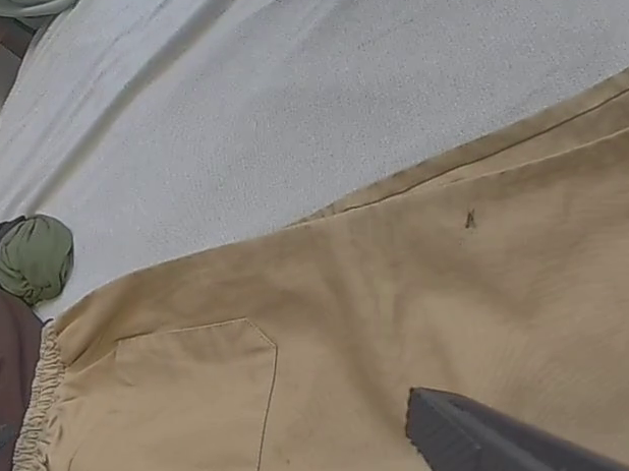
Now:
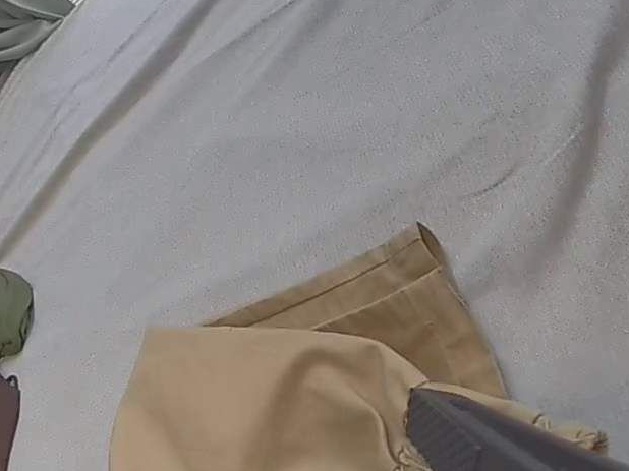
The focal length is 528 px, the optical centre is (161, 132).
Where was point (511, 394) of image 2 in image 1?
[554, 335]
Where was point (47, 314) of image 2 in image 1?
[87, 259]
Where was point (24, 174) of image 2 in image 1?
[63, 124]
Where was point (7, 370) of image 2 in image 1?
[45, 313]
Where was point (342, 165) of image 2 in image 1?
[398, 113]
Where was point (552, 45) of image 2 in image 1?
[610, 4]
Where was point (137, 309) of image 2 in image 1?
[183, 252]
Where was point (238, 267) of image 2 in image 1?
[290, 210]
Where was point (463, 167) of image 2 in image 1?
[521, 117]
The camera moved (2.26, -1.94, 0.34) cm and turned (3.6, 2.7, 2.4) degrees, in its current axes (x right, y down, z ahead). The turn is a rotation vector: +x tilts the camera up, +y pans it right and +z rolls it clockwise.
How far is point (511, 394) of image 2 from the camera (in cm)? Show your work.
Same point in image 1: (554, 335)
Lens distortion: too large to triangulate
Depth by eye ≈ 18.5 cm
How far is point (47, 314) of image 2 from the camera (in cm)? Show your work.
Same point in image 1: (87, 259)
Lens distortion: too large to triangulate
Depth by eye ≈ 53.3 cm
